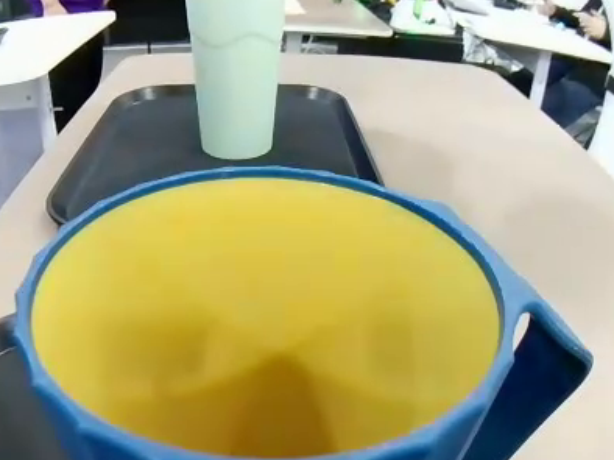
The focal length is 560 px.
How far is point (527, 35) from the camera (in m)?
1.723
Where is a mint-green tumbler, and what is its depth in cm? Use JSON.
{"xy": [234, 8], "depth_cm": 41.3}
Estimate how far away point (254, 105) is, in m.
0.475
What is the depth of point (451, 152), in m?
0.537
